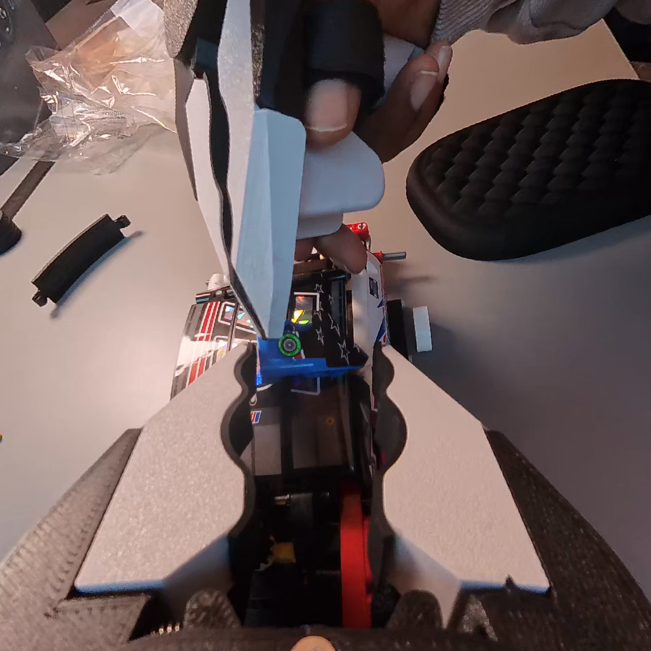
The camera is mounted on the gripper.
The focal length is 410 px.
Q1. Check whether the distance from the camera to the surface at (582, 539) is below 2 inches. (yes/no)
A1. No.

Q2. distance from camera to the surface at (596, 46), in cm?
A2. 39.6 centimeters.

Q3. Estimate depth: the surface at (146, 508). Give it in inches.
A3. 2.7 inches.

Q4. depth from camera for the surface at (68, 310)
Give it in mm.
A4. 324 millimeters.

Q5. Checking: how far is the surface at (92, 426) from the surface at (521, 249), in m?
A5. 0.283 meters.

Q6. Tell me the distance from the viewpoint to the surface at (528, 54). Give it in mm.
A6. 415 millimeters.

